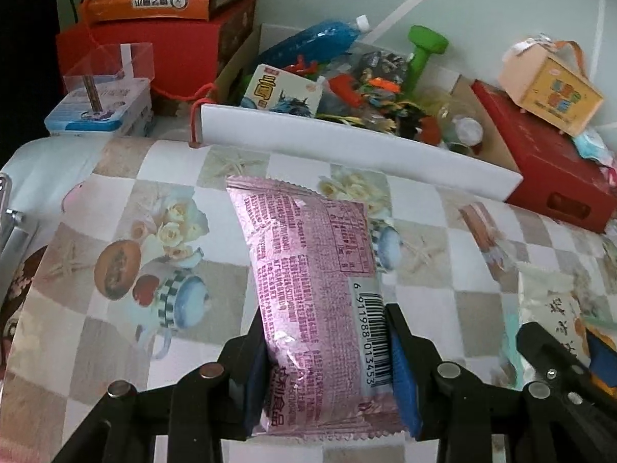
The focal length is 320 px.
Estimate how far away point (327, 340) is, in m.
0.089
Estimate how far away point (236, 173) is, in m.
0.281
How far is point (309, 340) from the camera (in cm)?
8.9
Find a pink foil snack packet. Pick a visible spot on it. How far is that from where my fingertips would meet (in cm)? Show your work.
Where the fingertips would meet: at (325, 315), depth ≈ 13.1 cm
Pink foil snack packet: at (308, 241), depth ≈ 10.3 cm
Forward = object depth - fingertip depth = 10.3 - 13.1 = -2.8 cm
Right of the fingertips ≈ -0.5 cm
Down from the fingertips ≈ -3.2 cm
Total distance = √(forward² + right² + down²) = √((-2.8)² + (-0.5)² + (-3.2)²) = 4.3 cm
